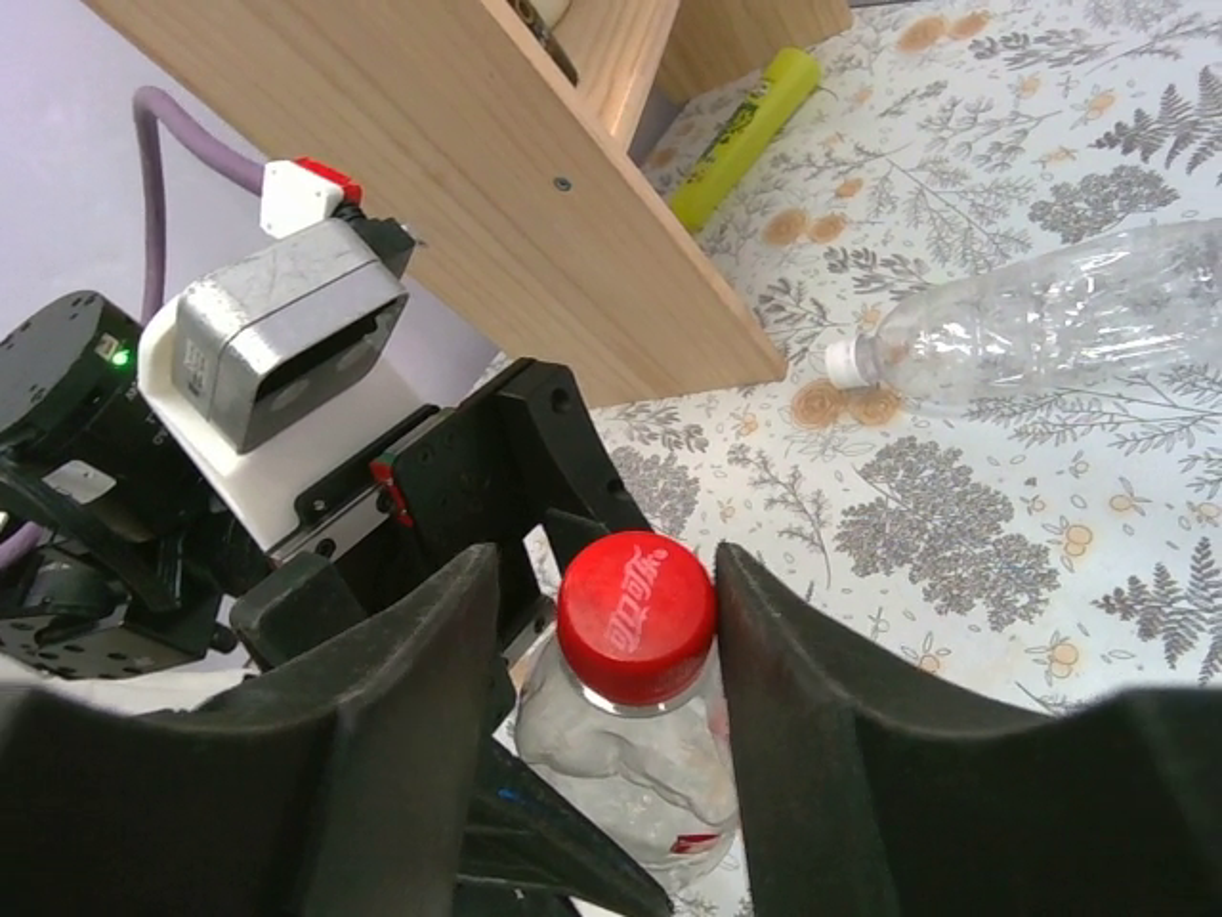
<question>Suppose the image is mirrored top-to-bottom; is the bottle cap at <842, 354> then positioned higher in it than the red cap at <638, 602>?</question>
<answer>no</answer>
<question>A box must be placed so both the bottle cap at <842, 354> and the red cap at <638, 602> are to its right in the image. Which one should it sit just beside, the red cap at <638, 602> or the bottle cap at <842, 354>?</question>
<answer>the red cap</answer>
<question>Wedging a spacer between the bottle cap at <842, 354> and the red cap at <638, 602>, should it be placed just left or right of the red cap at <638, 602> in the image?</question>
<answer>right</answer>
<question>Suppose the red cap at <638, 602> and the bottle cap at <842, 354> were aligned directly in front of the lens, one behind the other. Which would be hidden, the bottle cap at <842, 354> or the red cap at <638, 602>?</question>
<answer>the bottle cap</answer>
